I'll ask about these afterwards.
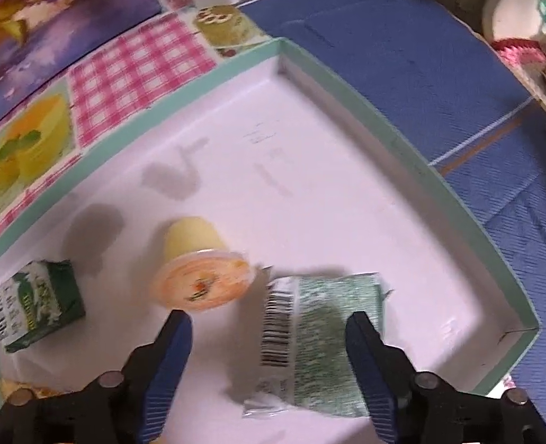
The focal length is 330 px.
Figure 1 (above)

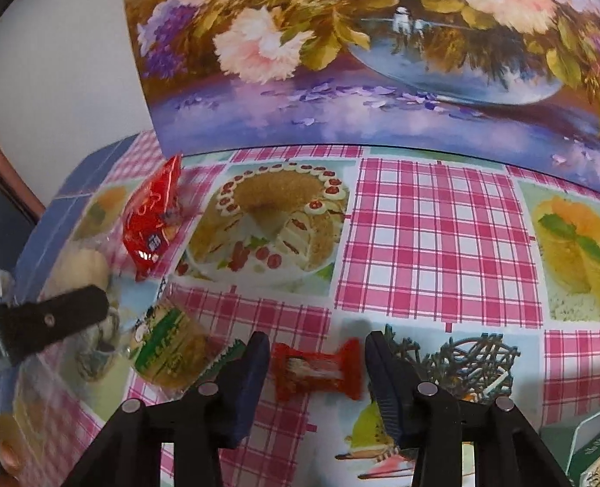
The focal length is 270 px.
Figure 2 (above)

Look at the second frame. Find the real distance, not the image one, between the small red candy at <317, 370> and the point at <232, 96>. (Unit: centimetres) 22.4 centimeters
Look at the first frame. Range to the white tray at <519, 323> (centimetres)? 12.8 centimeters
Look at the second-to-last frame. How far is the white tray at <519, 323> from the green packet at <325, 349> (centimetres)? 10.7 centimeters
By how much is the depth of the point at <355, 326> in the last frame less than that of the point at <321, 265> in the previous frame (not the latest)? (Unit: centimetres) 3.9 centimeters
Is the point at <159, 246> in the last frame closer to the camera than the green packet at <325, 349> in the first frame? No
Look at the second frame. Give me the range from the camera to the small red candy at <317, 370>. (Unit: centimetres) 11.4 centimeters
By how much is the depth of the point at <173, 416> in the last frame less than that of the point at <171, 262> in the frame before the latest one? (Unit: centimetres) 7.0 centimeters
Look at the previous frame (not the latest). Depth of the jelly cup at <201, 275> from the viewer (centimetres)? 13.9 centimeters
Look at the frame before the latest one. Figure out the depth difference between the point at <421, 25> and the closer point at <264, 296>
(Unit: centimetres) 6.2 centimeters
